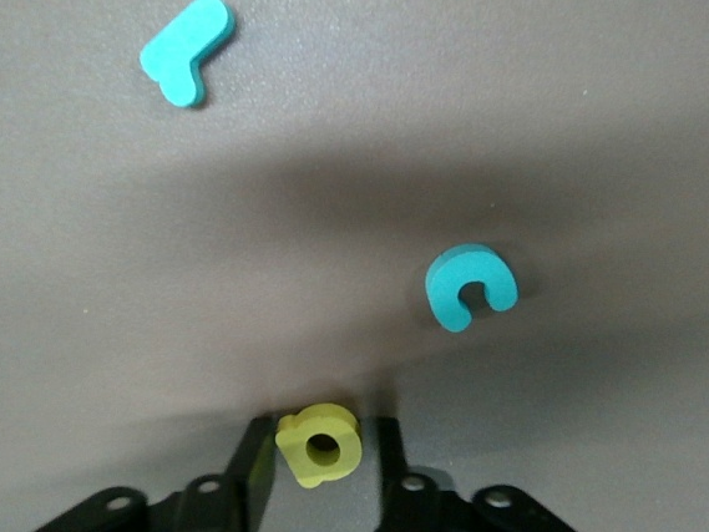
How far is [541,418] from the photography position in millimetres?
158

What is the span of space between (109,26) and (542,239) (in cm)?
13.1

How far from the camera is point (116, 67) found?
0.410 feet

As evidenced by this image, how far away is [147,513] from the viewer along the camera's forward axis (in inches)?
4.41

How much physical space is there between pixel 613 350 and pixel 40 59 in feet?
0.604

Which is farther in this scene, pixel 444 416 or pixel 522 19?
pixel 444 416

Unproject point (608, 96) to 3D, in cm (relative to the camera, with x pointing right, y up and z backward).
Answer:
(6.9, 4.6, -13.0)

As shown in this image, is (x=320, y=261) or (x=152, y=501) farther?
(x=152, y=501)

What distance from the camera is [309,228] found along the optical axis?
0.138 metres

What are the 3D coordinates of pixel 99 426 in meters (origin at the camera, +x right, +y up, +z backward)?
(-0.082, -0.052, -0.154)

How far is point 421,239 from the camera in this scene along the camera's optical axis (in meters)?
0.140

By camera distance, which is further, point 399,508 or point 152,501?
point 152,501

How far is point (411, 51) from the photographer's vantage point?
125mm

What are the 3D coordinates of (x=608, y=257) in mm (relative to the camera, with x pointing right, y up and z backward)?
(75, 3, -143)

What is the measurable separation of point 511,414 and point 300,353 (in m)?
0.071

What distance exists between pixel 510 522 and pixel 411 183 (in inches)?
3.39

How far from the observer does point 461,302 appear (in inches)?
5.71

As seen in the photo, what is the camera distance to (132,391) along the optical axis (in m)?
0.151

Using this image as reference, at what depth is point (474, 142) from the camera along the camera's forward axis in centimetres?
13.3

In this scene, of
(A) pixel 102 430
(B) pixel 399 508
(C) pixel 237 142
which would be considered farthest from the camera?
(A) pixel 102 430

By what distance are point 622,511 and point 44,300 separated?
203 mm

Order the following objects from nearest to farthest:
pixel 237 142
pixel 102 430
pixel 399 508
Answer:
pixel 399 508 → pixel 237 142 → pixel 102 430

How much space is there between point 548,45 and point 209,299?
0.117m
